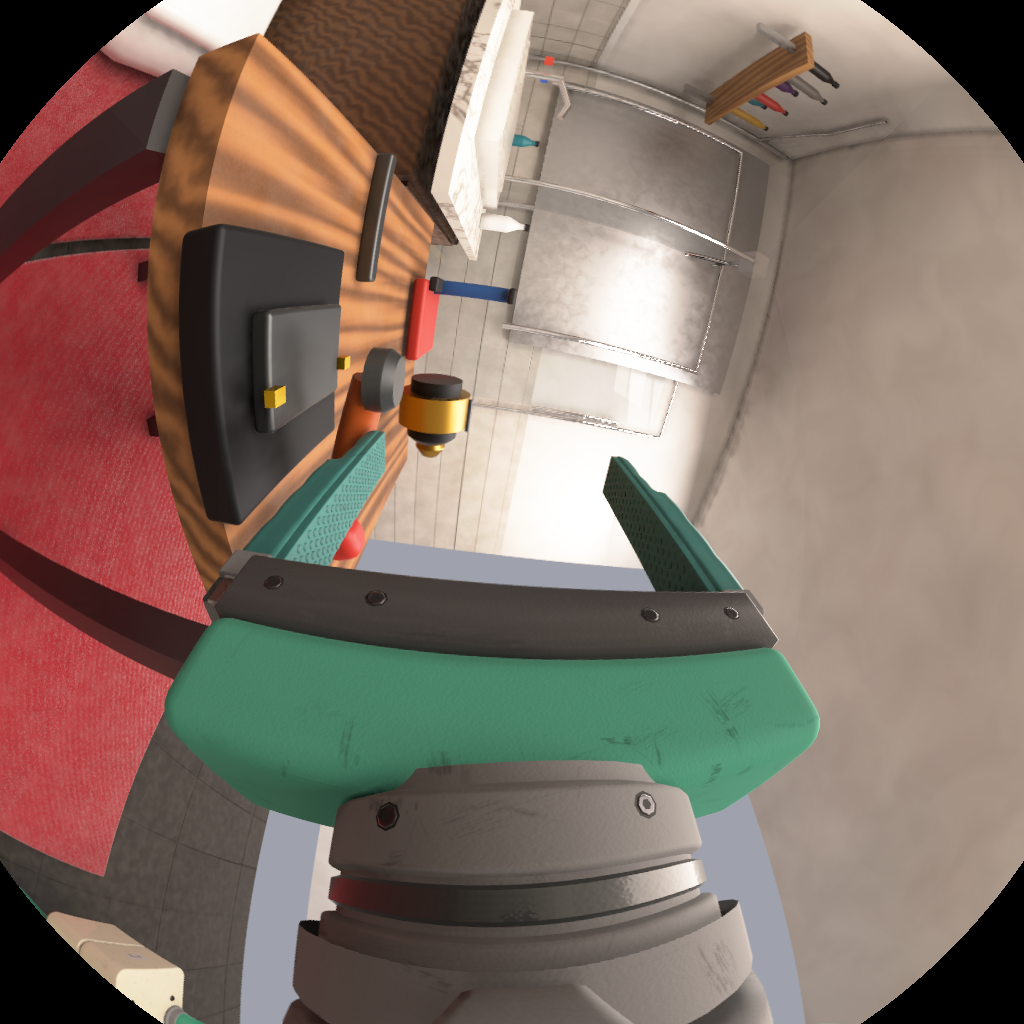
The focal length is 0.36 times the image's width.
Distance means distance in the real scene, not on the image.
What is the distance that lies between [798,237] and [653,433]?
5.797ft

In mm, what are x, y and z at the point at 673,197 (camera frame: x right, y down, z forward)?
(919, -1790, 1450)

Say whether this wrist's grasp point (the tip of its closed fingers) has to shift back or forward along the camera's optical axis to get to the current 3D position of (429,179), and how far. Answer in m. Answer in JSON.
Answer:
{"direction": "forward", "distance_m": 0.444}

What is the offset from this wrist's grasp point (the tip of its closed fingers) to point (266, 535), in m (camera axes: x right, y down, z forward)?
(-0.067, 0.035, -0.109)

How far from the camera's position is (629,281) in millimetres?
1743

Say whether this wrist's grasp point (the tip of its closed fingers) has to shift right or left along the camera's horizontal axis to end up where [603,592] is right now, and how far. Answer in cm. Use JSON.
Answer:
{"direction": "right", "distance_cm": 2.9}

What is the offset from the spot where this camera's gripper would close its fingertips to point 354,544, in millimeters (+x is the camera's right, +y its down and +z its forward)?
(-95, 49, 24)

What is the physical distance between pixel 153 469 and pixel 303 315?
1048 millimetres

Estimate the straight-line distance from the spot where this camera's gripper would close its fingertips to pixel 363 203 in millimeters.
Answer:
293

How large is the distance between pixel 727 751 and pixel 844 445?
2097 millimetres

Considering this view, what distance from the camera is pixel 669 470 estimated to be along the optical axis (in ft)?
8.071

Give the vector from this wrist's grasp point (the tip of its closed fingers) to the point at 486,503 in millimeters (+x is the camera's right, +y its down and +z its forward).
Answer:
(-165, -30, 2331)

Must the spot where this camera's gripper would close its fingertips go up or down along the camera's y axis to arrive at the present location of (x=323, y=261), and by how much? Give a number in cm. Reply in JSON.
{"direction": "up", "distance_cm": 12.5}

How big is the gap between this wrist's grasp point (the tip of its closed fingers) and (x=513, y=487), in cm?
228.0

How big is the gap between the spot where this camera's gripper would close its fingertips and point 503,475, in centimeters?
223.6

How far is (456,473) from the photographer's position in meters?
2.409

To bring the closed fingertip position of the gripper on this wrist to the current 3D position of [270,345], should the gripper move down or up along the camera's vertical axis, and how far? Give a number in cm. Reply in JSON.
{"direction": "up", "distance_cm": 4.7}

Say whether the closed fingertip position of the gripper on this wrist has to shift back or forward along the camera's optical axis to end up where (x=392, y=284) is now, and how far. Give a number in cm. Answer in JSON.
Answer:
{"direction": "forward", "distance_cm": 20.8}

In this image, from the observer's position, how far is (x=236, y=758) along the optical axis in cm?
3.7

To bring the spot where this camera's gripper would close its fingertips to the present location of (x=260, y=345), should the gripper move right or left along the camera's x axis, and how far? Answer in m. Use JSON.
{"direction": "left", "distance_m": 0.104}
